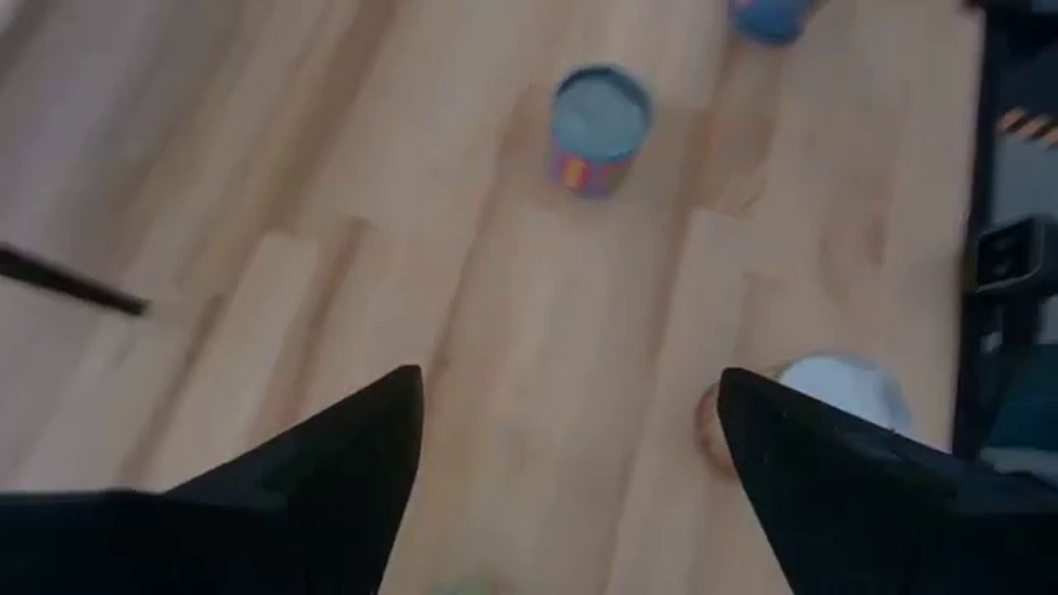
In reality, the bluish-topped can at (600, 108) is six centimetres wide.
